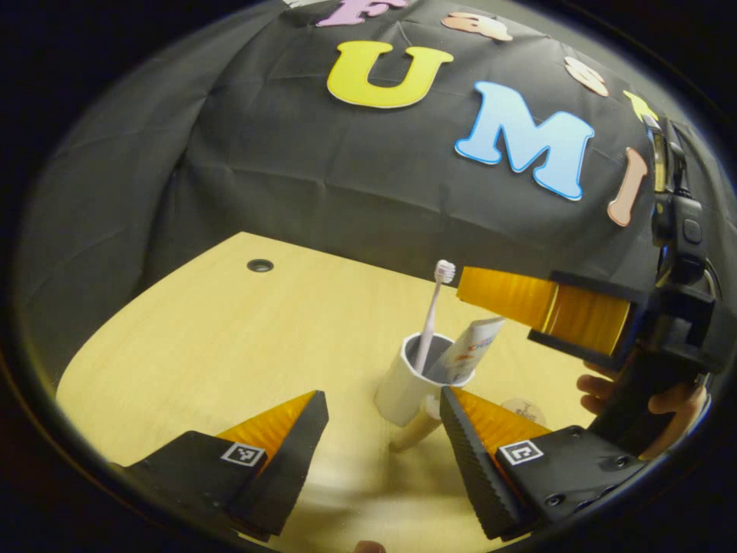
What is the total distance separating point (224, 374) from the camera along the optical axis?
251mm

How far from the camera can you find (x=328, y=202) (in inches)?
27.27

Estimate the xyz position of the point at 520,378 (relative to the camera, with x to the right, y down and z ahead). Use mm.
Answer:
(292, 222, 369)

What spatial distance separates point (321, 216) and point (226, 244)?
29.8 cm

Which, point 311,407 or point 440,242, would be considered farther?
point 440,242

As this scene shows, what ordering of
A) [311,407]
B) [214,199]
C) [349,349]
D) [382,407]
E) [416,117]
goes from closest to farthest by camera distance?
[311,407] < [382,407] < [349,349] < [416,117] < [214,199]

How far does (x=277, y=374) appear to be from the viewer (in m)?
0.282

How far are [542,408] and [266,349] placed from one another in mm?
479

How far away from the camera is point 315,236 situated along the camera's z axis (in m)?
0.754

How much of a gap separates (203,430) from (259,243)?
0.561 m

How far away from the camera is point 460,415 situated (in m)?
0.098

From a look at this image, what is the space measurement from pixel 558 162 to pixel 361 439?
0.853 meters

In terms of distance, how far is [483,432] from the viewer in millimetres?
79

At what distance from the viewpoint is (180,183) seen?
71.0 centimetres

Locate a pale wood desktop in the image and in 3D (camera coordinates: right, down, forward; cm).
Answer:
[208, 338], at (-23.6, 10.1, 29.4)

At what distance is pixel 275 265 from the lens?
1.768ft

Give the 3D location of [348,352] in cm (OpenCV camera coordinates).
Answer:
(-3.0, 13.0, 35.6)

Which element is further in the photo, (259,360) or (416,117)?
(416,117)
